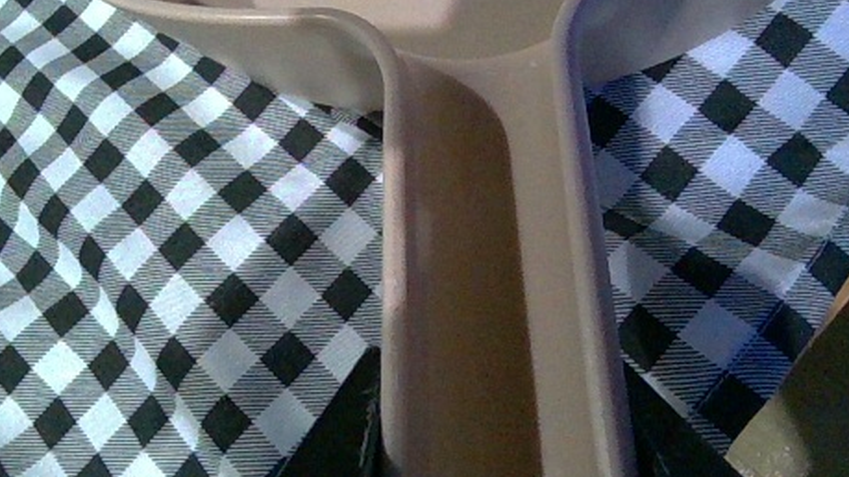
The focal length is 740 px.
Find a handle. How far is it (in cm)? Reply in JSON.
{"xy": [507, 446], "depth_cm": 9.2}
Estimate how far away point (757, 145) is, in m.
0.167
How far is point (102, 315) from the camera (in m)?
0.198
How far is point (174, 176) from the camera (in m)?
0.198
